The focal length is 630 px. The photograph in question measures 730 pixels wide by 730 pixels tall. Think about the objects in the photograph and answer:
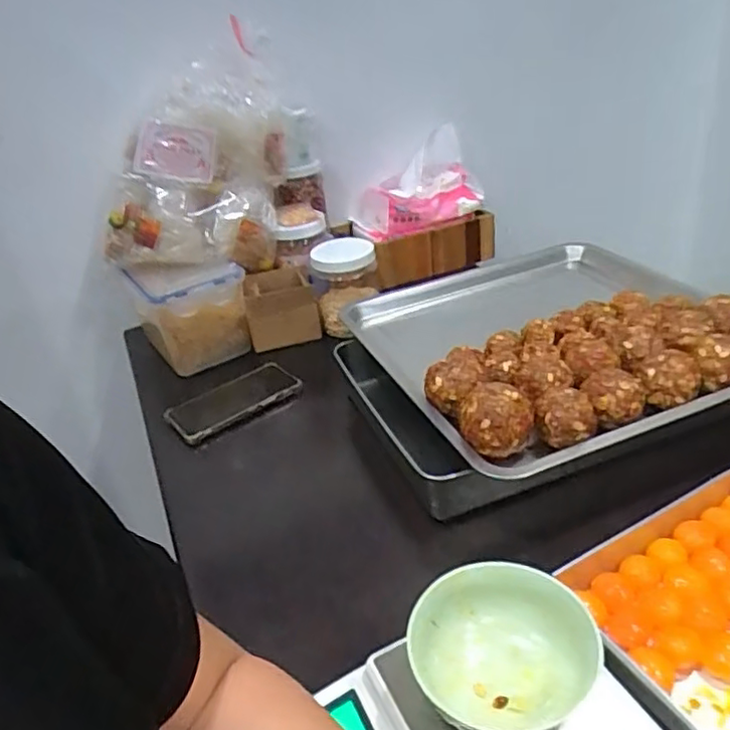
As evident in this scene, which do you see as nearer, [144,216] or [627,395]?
[627,395]

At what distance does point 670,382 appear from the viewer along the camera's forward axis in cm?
58.8

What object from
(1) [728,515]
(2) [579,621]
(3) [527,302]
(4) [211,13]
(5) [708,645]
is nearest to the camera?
(2) [579,621]

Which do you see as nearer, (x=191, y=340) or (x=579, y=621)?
(x=579, y=621)

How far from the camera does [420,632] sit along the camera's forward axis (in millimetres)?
419

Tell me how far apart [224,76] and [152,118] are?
0.404ft

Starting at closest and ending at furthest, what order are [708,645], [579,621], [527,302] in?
[579,621] < [708,645] < [527,302]

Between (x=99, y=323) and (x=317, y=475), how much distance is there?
0.43 meters

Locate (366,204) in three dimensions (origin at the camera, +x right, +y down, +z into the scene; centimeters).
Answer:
(0.3, -28.2, 111.6)

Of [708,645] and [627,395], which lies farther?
[627,395]

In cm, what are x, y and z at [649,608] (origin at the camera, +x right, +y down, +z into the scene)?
(21.4, 18.4, 47.7)

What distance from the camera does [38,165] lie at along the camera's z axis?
928mm

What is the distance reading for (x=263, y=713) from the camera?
1.017 ft

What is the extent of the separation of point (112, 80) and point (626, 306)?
78.8cm

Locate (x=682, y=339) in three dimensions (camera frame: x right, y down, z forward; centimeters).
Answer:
(32.6, -2.6, 65.1)

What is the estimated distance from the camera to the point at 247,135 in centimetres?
91.6

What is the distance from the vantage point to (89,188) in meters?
0.92

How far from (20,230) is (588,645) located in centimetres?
91.6

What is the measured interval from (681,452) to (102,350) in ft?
2.63

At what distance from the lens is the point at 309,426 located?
1.08 meters

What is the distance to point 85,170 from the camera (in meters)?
0.92

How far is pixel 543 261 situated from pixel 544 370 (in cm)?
37.5

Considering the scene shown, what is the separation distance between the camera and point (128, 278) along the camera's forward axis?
922 millimetres
